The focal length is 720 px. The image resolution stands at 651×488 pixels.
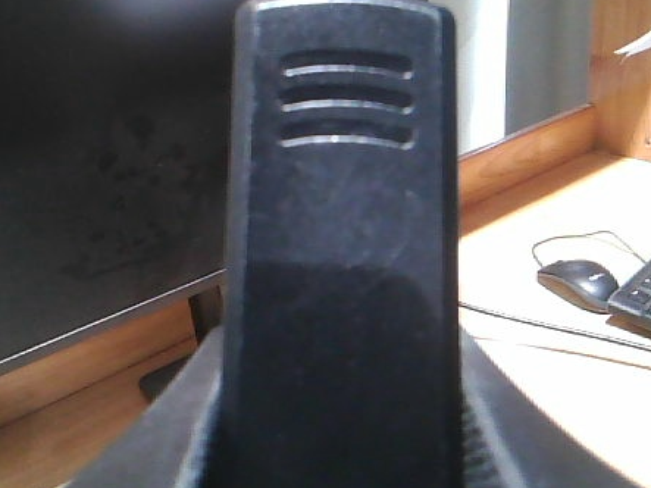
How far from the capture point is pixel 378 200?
0.091 meters

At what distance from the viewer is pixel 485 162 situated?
1.110 metres

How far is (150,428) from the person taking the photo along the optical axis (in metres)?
0.083

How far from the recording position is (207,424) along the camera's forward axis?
8.6 centimetres

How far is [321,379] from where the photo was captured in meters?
0.085

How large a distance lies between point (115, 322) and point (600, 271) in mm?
550

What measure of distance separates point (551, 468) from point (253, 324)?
0.119 feet

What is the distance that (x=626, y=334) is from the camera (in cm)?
79.3

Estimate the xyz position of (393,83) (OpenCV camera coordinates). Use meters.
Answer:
(0.009, -0.021, 0.094)

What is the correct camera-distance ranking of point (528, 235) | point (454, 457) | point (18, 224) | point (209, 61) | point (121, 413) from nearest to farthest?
point (454, 457)
point (18, 224)
point (209, 61)
point (121, 413)
point (528, 235)

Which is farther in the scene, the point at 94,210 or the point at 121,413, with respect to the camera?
the point at 121,413

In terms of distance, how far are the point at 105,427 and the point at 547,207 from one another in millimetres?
687

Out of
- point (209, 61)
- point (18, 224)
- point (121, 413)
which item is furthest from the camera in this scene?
point (121, 413)

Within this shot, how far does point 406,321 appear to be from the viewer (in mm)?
88

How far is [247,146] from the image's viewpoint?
9.3 cm

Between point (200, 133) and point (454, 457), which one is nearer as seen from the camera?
point (454, 457)

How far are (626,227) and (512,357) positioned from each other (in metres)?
0.344

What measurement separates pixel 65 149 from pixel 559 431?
544mm

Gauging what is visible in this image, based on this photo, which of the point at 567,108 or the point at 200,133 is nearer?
the point at 200,133

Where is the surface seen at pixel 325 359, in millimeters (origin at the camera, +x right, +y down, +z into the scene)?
(0, 14, 86)

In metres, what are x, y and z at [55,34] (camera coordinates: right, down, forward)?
(-0.203, -0.157, 0.539)

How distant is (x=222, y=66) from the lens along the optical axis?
2.049ft

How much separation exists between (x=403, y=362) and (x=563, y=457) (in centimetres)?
2.0
